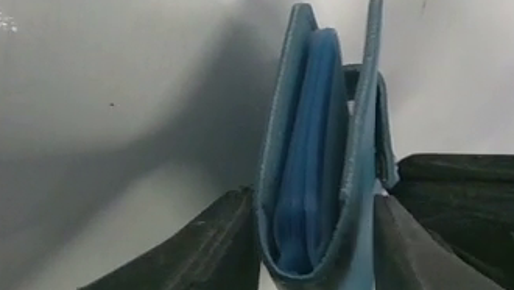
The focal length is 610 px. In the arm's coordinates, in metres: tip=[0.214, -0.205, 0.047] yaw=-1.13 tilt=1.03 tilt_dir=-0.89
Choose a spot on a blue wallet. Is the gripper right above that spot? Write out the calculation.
Blue wallet: pixel (327, 159)
Where the gripper would land: (313, 200)
Error right in the image ≈ 0.002 m
Error up in the image ≈ 0.012 m
Image right, in the arm's axes = (cos(yaw), sin(yaw)) = (cos(-1.13), sin(-1.13)) = (0.427, -0.904)
Image up, in the arm's axes = (-sin(yaw), cos(yaw)) = (0.904, 0.427)
Move = error right * image right + error up * image up = 0.002 * (0.427, -0.904) + 0.012 * (0.904, 0.427) = (0.012, 0.003) m
Goal = tip + move = (0.214, -0.205) + (0.012, 0.003) = (0.226, -0.202) m
Distance to move = sqrt(0.012^2 + 0.003^2) = 0.012 m
Lined up (within 0.02 m)? 0.012 < 0.02, so yes
